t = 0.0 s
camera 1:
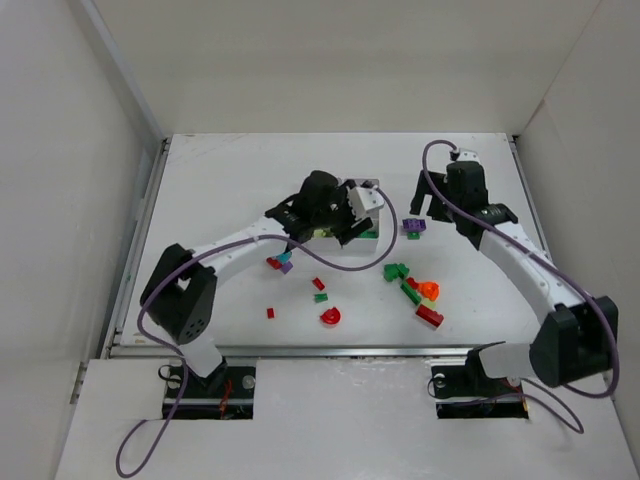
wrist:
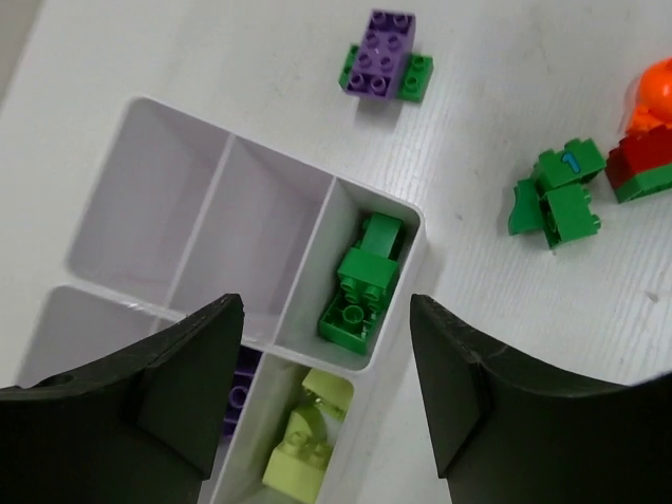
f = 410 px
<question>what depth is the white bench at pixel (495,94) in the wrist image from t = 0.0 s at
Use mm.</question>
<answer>288 mm</answer>
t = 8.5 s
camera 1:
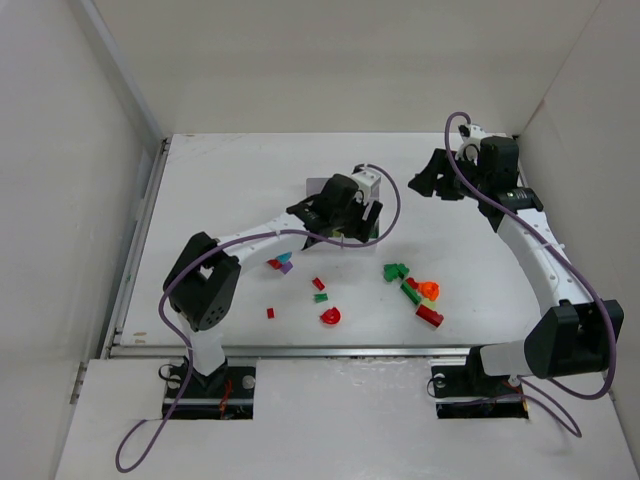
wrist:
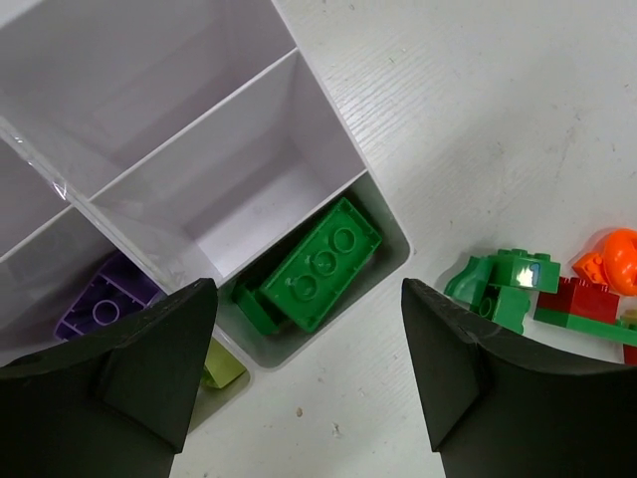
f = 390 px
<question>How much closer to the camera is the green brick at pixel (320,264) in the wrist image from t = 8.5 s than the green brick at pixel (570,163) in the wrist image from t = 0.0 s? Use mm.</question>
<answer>56 mm</answer>
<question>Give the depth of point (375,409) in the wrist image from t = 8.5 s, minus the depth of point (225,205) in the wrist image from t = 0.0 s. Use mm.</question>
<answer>42 mm</answer>
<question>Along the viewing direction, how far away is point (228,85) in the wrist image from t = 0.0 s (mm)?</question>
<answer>347 mm</answer>
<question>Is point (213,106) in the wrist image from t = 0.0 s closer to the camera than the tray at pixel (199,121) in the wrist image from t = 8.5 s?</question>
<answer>no</answer>
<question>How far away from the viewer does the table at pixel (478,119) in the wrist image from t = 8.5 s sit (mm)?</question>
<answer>266 mm</answer>
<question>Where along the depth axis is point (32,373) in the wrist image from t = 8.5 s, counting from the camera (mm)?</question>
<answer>62 mm</answer>
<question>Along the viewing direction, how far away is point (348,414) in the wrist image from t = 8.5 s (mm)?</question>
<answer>255 mm</answer>
